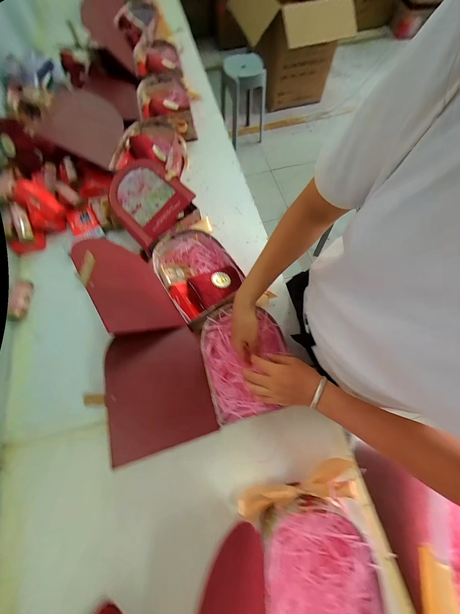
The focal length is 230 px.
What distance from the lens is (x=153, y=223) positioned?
54.9cm

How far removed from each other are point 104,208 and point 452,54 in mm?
696

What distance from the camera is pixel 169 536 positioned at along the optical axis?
437 mm

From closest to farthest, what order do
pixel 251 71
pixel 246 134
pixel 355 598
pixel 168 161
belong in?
1. pixel 355 598
2. pixel 168 161
3. pixel 251 71
4. pixel 246 134

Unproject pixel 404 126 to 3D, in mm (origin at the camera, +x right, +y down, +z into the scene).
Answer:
(139, -142, 181)

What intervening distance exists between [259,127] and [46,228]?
1.974 m

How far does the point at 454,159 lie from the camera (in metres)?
0.157

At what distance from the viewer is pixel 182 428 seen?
378mm

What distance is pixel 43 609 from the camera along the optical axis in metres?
0.385

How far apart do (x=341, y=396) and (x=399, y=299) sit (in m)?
0.186

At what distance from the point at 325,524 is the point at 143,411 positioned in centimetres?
35.7

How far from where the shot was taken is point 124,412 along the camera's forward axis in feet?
1.165

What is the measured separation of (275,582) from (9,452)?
550mm

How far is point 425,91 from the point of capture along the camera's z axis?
16.2cm

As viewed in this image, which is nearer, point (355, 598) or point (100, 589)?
point (355, 598)

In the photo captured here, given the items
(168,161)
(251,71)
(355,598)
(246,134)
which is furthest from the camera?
(246,134)

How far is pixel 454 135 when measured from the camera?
0.511ft

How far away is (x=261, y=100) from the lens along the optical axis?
5.781ft

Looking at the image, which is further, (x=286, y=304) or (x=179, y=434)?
(x=286, y=304)

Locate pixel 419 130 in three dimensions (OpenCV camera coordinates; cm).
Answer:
(14.4, -13.3, 17.3)

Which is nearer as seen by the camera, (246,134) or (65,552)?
(65,552)

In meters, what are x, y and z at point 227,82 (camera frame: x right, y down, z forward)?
(-0.015, -1.469, 1.508)

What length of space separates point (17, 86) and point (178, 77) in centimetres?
55.8
